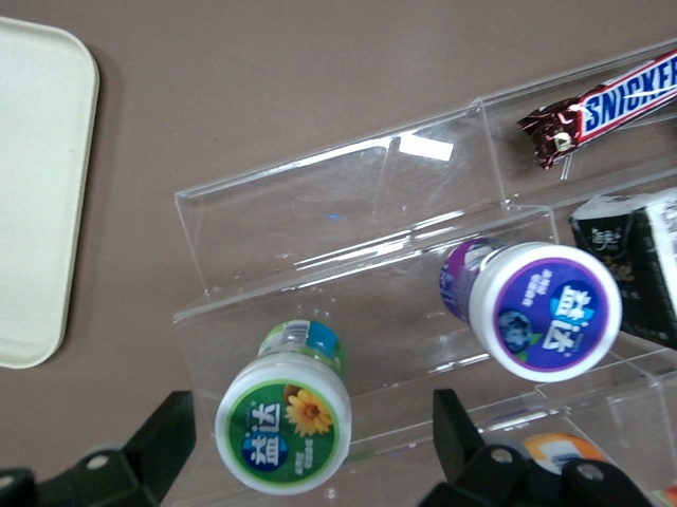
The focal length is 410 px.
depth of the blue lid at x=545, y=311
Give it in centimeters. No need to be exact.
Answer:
16 cm
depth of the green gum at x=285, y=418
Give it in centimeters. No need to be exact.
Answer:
16 cm
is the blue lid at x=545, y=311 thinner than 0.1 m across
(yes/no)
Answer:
Yes
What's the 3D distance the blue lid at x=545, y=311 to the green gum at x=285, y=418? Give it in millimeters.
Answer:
110 mm
